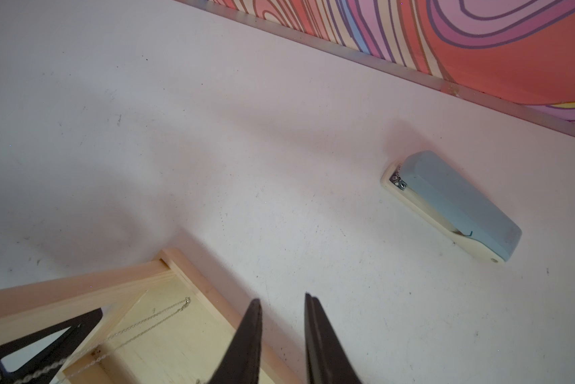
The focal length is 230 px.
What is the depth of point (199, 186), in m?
0.306
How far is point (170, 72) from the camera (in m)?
0.344
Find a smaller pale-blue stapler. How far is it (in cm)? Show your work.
Pixel: (423, 181)
Edge pixels: (437, 228), (471, 184)
Apparent span = √((471 − 437)² + (228 − 184)²) = 56 px
Physical span ≈ 6.4 cm
Distance from the camera = focal length × physical span ÷ apparent span = 230 × 6.4 ÷ 56 = 26.3 cm
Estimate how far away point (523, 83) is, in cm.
31.4
